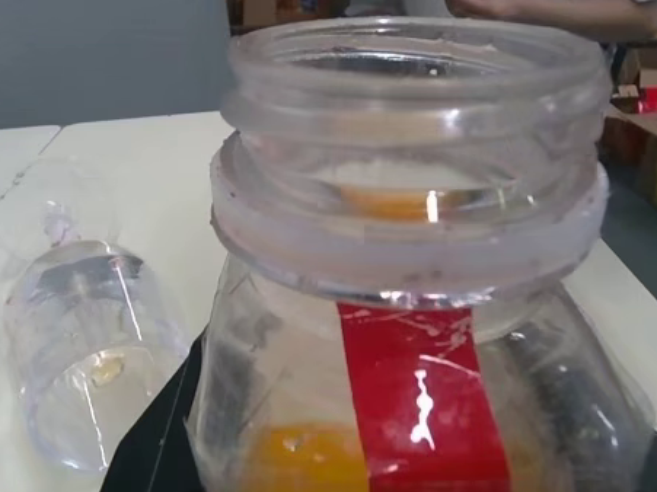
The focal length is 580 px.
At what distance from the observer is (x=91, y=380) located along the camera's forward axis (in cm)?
24.6

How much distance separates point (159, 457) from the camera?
0.065 m

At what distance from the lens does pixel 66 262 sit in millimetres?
299

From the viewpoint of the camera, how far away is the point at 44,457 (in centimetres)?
22.4

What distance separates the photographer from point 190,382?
73mm

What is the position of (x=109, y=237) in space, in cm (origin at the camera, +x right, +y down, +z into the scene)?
(-14.0, -0.5, 36.6)

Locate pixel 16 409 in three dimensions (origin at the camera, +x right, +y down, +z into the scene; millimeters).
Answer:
(-138, 73, 247)

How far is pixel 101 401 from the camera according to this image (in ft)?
0.799

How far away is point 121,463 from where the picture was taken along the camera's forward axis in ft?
0.212

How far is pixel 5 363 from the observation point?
0.273 m

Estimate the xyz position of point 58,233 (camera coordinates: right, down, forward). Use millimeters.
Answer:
(-179, -8, 377)

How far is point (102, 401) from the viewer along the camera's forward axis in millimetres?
243
